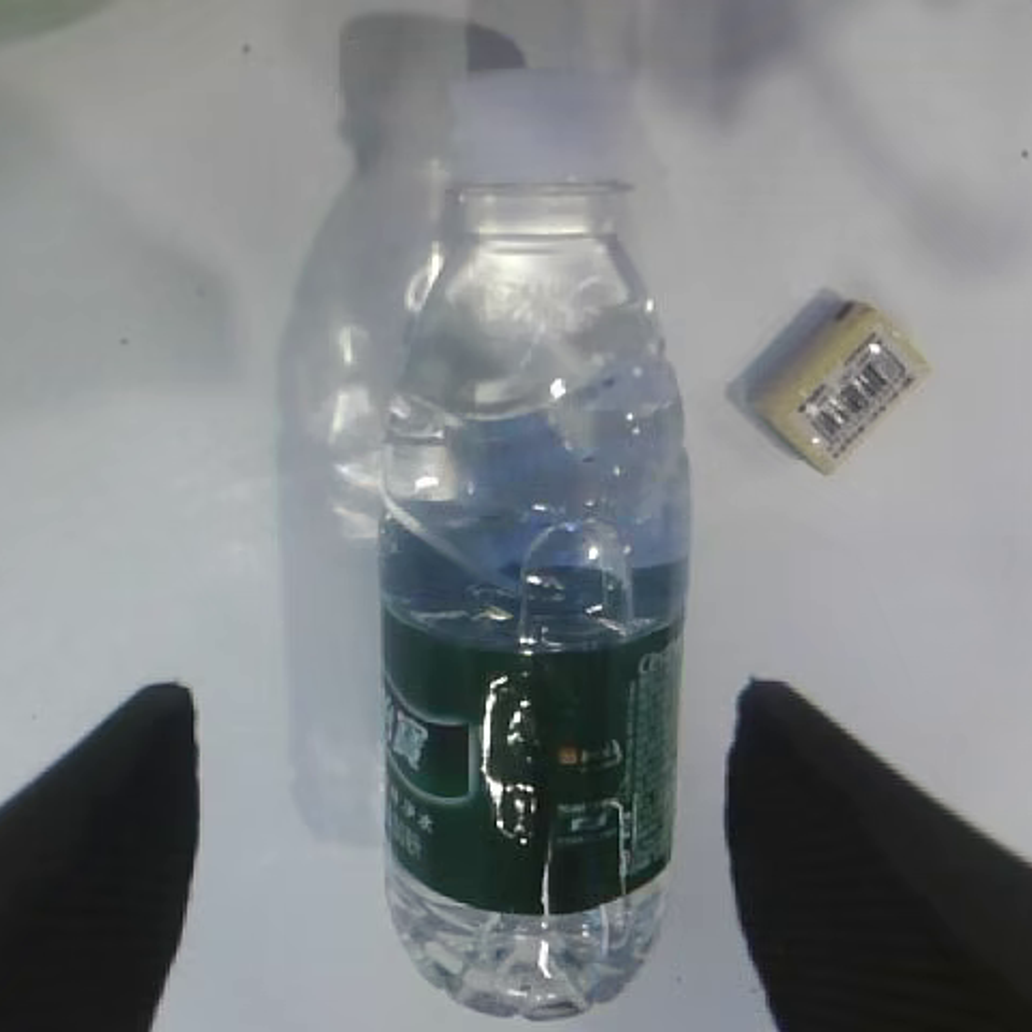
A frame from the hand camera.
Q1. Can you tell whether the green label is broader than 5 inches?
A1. No.

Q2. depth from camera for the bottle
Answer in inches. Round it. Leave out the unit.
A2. 7

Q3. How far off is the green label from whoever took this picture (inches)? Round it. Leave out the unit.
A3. 7

